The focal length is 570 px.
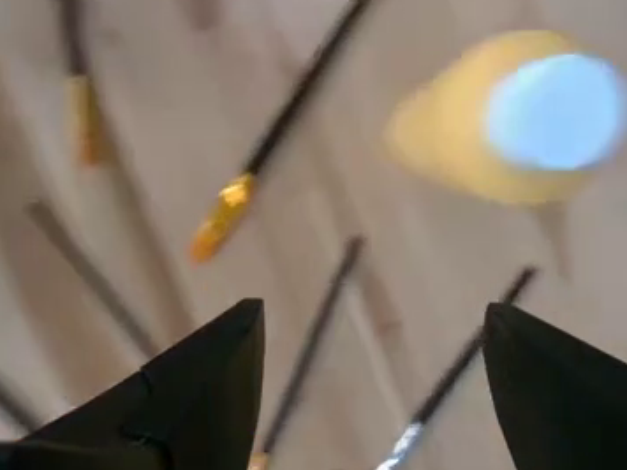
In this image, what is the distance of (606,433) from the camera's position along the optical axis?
67mm

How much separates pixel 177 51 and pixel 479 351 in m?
0.225

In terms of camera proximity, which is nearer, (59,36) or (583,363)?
(583,363)

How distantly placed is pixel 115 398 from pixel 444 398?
27.4cm

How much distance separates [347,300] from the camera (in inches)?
12.04

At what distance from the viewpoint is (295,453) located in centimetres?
32.0

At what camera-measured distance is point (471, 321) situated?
1.003 ft

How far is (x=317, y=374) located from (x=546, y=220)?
147 millimetres

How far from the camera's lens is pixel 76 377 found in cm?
31.9

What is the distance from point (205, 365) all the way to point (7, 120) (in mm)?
277

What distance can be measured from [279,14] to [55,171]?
143mm

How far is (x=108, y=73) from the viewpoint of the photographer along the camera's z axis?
29.4 cm

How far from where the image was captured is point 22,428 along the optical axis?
1.060ft

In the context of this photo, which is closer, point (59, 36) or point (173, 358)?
point (173, 358)

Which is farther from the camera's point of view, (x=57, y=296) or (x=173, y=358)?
(x=57, y=296)

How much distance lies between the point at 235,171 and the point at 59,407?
0.167 meters

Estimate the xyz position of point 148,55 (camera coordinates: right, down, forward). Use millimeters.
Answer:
(-84, -92, 292)

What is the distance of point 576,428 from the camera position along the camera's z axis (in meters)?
0.073

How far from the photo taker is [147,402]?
0.222 feet

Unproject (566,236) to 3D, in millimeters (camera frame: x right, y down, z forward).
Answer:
(133, 1, 297)

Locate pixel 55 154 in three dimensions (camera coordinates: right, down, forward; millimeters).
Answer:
(-136, -43, 302)
